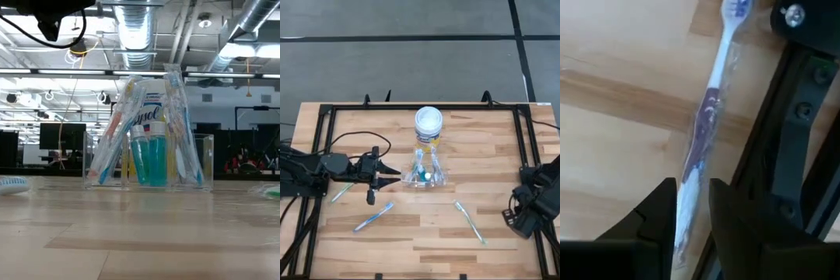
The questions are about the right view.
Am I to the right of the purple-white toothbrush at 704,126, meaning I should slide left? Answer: no
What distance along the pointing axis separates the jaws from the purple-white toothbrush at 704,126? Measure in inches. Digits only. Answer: 2.1
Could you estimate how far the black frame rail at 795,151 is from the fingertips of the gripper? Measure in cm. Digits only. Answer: 6.8
